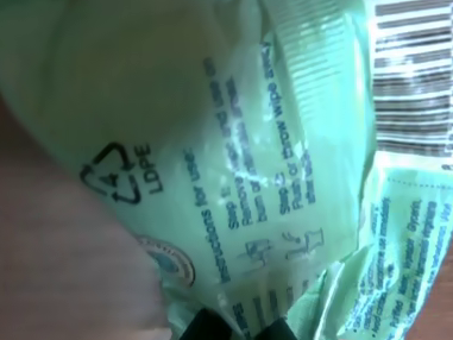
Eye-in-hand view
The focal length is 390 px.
<question>Trimming a strip off just one side edge, which side, right or left, would you crop to cut out the black barcode seen at (422,67) but keep the recycling triangle marked LDPE seen at (112,177)? Format: JSON</question>
<answer>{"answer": "right"}</answer>
<question>If you spun the picture half a turn, which of the black barcode seen at (422,67) or the recycling triangle marked LDPE seen at (112,177) would sit higher in the frame? Format: JSON</question>
<answer>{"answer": "the recycling triangle marked LDPE"}</answer>
<question>If the wrist camera were rolled a full turn about its viewing axis before the shot, which side of the black barcode seen at (422,67) would the recycling triangle marked LDPE seen at (112,177) appear on, left or right? Format: JSON</question>
<answer>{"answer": "left"}</answer>
<question>If pixels are streamed from the bottom row upward, does the black barcode seen at (422,67) arrive after the recycling triangle marked LDPE seen at (112,177)? Format: JSON</question>
<answer>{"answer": "yes"}</answer>
